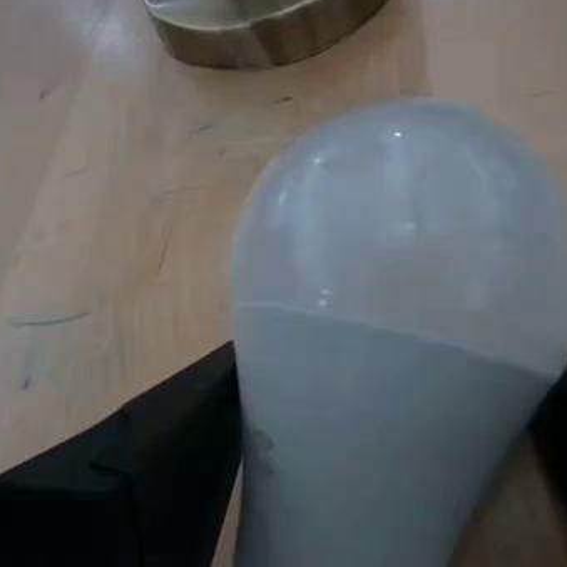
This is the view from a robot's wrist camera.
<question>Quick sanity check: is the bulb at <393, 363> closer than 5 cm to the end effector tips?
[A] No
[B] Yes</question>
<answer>B</answer>
